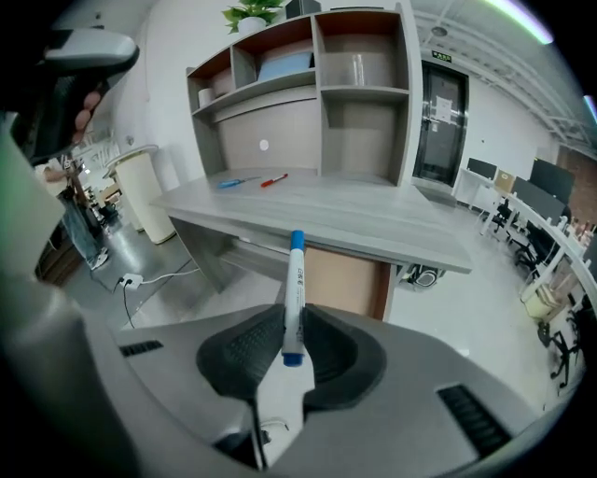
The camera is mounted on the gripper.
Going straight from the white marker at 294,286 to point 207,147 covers 0.84 m.
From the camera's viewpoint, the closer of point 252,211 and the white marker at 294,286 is the white marker at 294,286.
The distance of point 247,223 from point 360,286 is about 0.25 m.
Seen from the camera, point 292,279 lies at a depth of 0.13 m.
